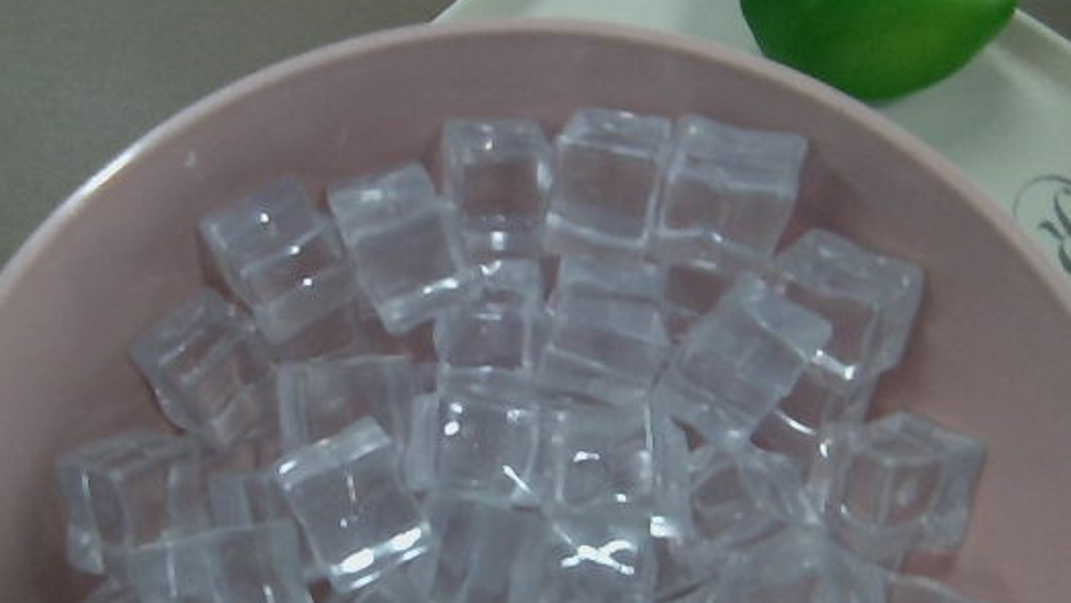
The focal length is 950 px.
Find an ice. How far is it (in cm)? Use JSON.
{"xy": [493, 156], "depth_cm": 18.9}
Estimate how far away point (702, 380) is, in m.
0.182
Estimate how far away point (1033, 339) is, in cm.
16.0
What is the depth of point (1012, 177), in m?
0.271
